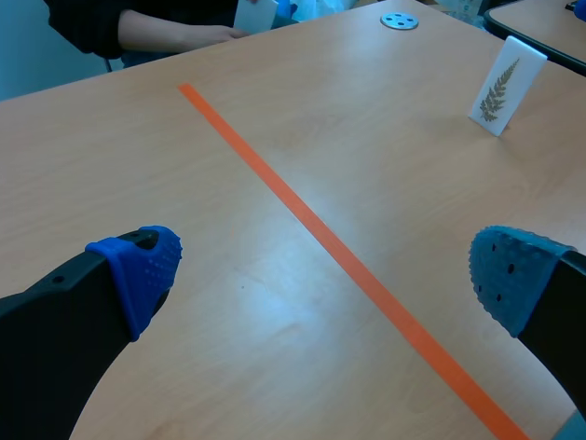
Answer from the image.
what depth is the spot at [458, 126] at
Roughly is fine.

0.52 m.

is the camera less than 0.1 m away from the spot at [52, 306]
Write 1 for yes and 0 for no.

1

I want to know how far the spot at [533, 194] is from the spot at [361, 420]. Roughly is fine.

0.34 m.

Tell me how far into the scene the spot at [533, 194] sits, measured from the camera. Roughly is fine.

0.44 m.

